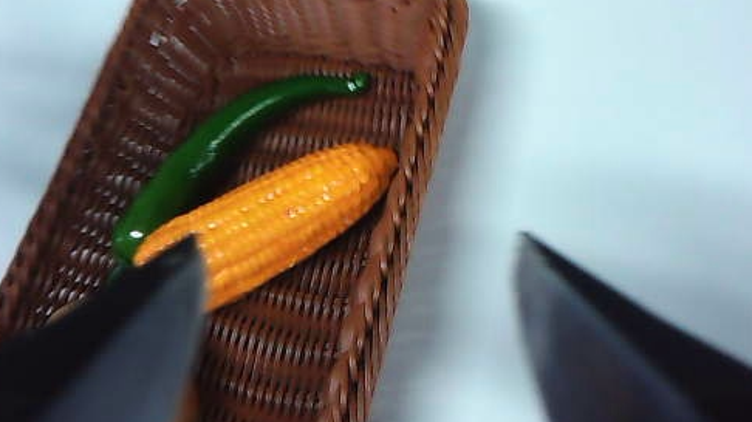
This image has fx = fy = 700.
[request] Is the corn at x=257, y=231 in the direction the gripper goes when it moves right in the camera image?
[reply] No
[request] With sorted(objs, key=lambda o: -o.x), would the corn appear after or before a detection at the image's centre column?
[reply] After
